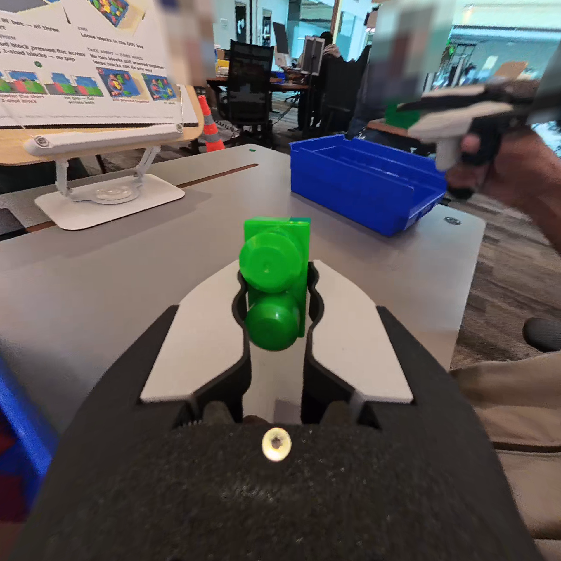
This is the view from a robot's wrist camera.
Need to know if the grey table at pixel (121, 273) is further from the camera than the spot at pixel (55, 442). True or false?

true

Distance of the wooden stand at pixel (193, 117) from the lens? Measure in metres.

about 0.439 metres

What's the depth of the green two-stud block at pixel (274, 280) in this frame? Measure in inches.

about 3.9 inches

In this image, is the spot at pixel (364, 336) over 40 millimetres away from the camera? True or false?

true

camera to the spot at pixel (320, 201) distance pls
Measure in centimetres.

about 52.9 centimetres

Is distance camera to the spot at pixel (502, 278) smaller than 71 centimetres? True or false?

false

